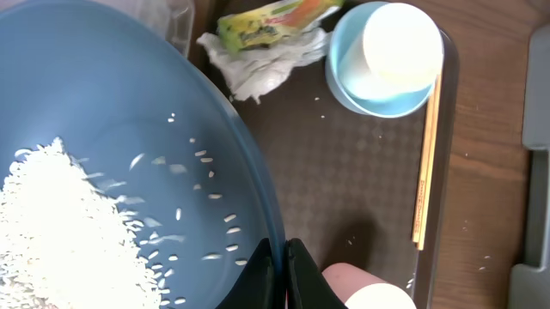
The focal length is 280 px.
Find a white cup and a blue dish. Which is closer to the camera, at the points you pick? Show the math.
White cup: pixel (392, 60), depth ≈ 24.5 cm
Blue dish: pixel (400, 106), depth ≈ 28.7 cm
Depths: 24.5 < 28.7
Closer: white cup
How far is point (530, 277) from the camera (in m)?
0.34
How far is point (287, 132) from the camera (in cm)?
30.8
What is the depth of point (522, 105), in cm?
37.2
